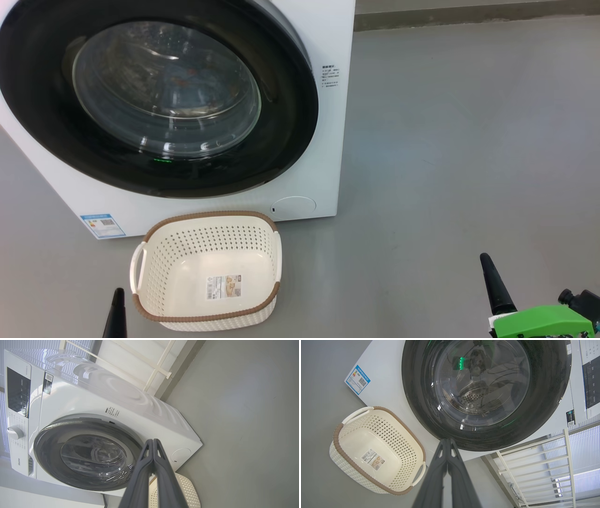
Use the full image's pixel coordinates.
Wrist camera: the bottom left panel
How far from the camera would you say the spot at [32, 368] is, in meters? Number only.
0.276
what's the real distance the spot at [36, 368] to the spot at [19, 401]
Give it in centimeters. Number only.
11.1
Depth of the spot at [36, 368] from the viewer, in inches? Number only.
10.9
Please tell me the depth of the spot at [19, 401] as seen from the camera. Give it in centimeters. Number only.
30.1
